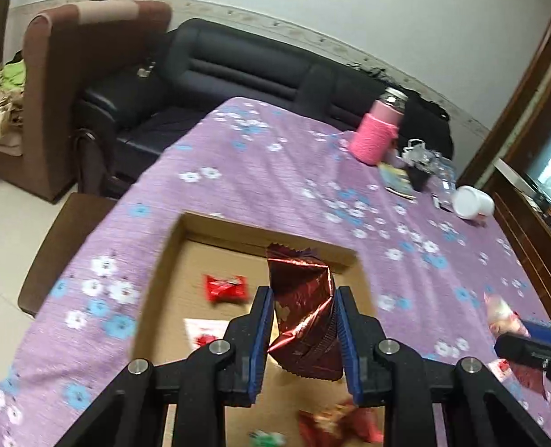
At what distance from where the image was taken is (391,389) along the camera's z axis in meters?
0.06

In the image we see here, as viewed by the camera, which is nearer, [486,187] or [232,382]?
[232,382]

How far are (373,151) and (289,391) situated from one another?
0.53m

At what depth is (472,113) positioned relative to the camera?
1451 mm

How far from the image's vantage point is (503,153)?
1.22 meters

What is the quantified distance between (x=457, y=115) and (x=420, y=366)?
202.2 cm

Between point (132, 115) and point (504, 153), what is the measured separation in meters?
2.03

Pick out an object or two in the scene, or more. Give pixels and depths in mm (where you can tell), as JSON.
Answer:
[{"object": "dark red foil snack packet", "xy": [306, 315], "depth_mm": 117}, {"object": "black sofa", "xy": [235, 74], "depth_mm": 1291}, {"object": "shallow cardboard box", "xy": [159, 279], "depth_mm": 218}, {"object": "brown armchair", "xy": [65, 70]}, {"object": "wooden cabinet", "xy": [547, 244]}, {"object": "red wrapped candy", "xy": [224, 288], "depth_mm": 239}]

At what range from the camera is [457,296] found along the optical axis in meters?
0.36

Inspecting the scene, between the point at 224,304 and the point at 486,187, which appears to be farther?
the point at 486,187

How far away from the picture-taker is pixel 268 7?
1.25 m

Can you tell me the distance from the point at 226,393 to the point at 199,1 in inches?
74.17

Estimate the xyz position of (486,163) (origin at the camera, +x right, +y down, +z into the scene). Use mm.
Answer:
(1360, -395, 1374)

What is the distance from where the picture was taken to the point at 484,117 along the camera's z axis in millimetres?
1443

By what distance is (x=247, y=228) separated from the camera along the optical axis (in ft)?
0.92

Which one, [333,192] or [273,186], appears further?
[333,192]

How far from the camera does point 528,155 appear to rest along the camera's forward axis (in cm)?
106.4

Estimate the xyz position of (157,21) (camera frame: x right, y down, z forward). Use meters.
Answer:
(-0.713, -1.138, 1.148)
